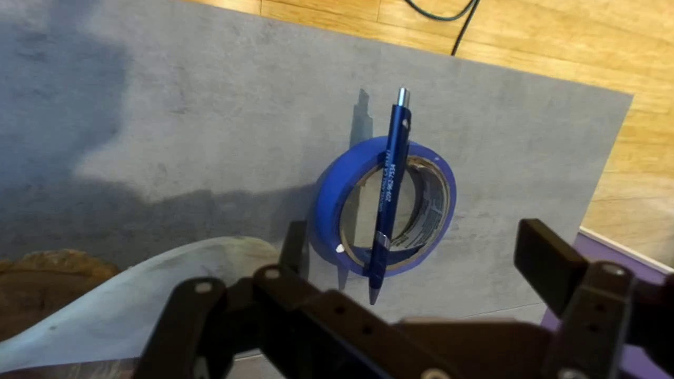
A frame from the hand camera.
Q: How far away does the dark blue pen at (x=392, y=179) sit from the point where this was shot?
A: 22.7 cm.
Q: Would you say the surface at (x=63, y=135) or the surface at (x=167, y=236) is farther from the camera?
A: The surface at (x=167, y=236).
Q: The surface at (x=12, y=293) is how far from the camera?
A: 15.4 cm.
